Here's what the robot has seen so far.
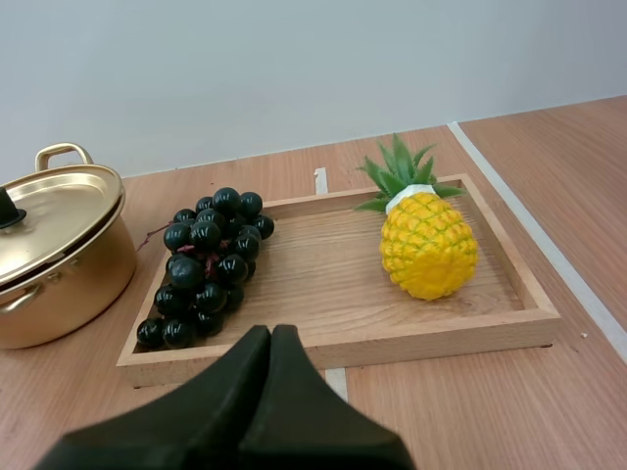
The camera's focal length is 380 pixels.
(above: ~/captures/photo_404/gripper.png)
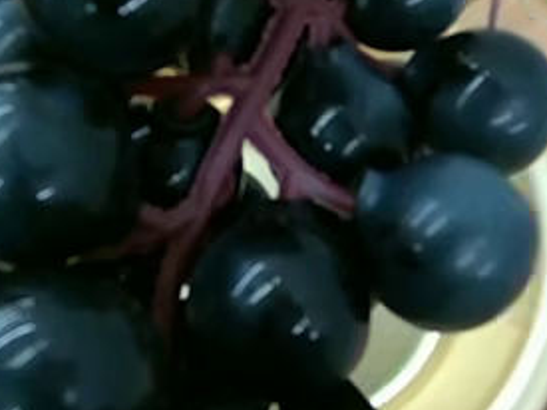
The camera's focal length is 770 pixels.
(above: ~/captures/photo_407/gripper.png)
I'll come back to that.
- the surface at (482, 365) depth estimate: 0.217 meters
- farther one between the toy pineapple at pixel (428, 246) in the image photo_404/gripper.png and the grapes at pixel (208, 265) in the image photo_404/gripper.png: the grapes
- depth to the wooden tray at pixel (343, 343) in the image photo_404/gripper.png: 0.220 meters
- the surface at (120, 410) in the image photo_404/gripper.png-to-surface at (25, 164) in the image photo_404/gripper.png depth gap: 0.250 meters
